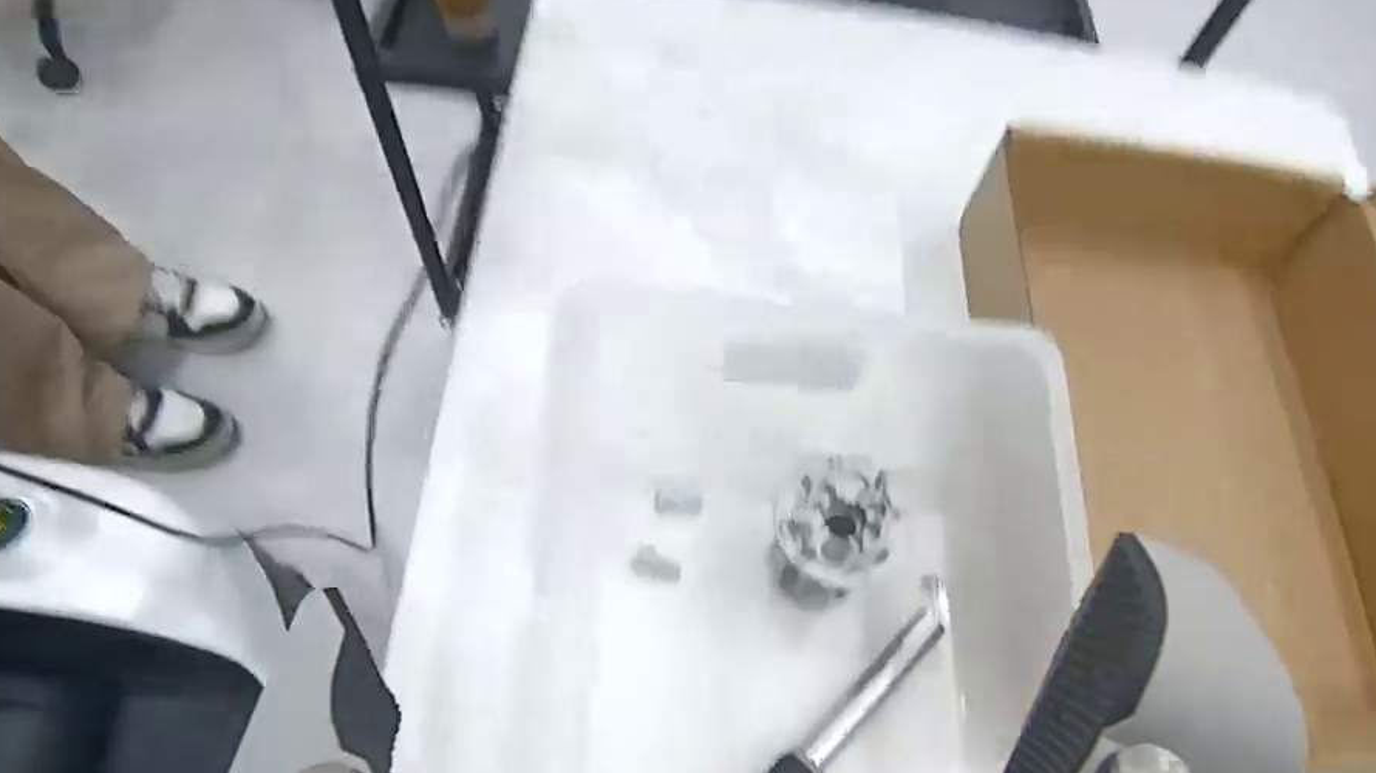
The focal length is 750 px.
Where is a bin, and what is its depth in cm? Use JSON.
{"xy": [589, 314], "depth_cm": 30.8}
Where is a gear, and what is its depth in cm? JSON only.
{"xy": [835, 523], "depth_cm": 30.5}
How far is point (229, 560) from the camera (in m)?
0.601
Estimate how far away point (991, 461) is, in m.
0.317
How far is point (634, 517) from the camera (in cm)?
35.8
